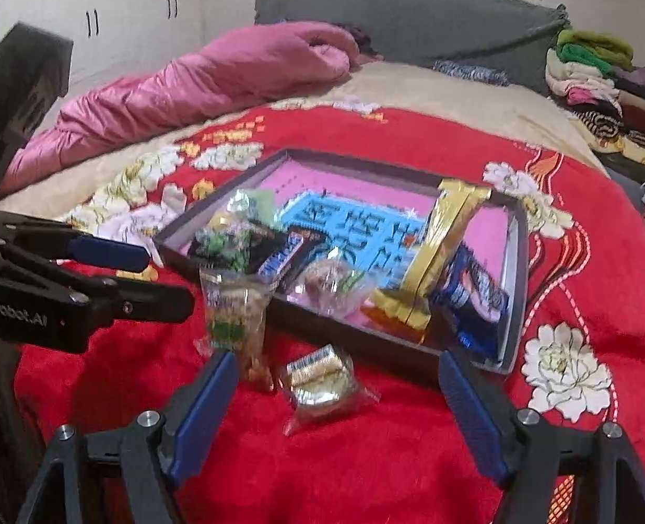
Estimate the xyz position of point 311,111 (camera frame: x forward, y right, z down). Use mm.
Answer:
(610, -27, -311)

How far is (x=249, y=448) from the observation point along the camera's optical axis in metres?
0.162

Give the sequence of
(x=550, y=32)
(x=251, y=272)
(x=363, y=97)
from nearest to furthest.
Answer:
(x=251, y=272), (x=363, y=97), (x=550, y=32)

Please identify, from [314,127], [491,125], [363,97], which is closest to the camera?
[314,127]

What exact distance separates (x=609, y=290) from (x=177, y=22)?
10.324 feet

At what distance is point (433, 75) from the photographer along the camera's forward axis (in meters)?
1.316

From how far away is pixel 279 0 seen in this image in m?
1.799

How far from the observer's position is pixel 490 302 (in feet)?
0.600

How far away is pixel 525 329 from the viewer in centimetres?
20.7

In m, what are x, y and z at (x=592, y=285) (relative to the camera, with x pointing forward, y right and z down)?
(0.217, 0.247, 0.021)

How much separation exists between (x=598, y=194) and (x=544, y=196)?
15.5 centimetres

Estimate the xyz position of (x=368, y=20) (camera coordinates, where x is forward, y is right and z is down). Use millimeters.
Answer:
(1644, 277, -1585)

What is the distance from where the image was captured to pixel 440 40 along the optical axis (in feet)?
4.994

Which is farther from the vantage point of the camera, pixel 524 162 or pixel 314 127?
pixel 314 127

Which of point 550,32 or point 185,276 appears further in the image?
point 550,32

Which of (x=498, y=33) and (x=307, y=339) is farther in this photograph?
(x=498, y=33)

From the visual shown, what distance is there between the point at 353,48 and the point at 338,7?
0.828 meters

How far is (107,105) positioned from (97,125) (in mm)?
56

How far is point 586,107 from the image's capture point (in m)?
0.987

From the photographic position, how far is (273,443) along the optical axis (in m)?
0.165

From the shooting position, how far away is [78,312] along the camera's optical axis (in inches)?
3.17

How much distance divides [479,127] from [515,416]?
726 mm

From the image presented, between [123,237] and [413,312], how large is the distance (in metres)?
0.298
